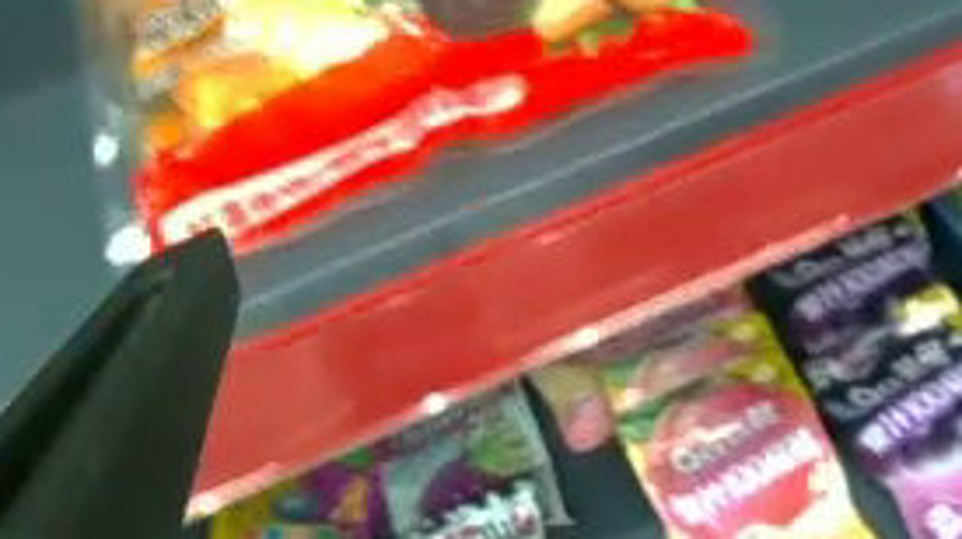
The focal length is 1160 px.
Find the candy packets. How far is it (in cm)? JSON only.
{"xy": [774, 484], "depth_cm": 67.8}
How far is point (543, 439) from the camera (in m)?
0.740
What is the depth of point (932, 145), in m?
0.332
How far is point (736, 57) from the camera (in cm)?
32.8
